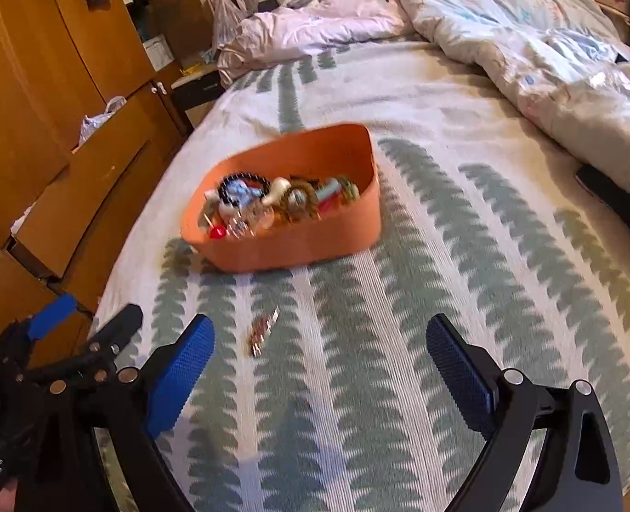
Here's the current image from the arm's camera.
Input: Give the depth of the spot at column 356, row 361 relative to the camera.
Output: ~20.5 cm
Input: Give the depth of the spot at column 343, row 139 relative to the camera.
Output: ~30.2 cm
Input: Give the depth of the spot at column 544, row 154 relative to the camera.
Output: ~26.5 cm
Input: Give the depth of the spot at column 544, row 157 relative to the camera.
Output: ~26.2 cm
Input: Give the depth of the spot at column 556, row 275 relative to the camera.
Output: ~17.9 cm
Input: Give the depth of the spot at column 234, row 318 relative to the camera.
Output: ~26.7 cm
